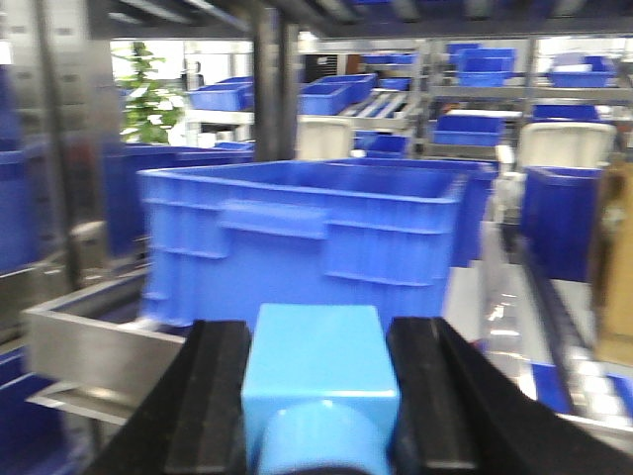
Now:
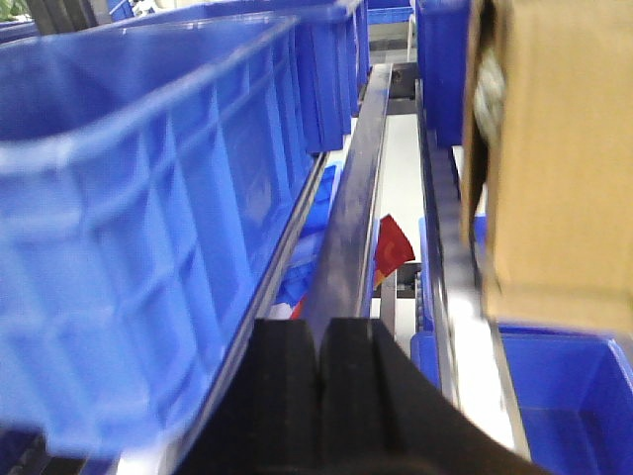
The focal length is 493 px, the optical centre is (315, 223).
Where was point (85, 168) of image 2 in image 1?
[445, 210]
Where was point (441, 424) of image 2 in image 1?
on the gripper
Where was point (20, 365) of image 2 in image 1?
[366, 302]
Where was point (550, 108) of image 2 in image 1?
out of view
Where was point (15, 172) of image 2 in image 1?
[423, 205]
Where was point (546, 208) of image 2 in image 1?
out of view
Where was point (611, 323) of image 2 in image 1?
out of view
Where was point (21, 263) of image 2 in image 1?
[401, 246]
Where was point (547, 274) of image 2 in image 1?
out of view
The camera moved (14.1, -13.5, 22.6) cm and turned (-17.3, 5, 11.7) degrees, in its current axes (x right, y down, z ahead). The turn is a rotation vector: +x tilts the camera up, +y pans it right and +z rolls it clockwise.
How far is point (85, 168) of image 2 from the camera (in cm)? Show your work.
Match in image 1: (445, 210)
Lens distortion: small
With the camera's turn undone = (445, 210) rotated by (17.3, -5, -11.7) degrees = (385, 34)
Shift in x = 385 − 85 = 300 px
Pixels from centre = 385 − 315 = 70 px
Depth = (focal length × move right − pixels from centre × move ahead) / shift = (493 × 14.1 − 70 × 22.6) / 300 = (6951.3 − 1582) / 300 = 5369.3 / 300 = 17.9 cm
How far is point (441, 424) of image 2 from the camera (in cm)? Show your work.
Match in image 1: it moves with the camera, so can't triangulate
Depth by eye ≈ 7.9 cm
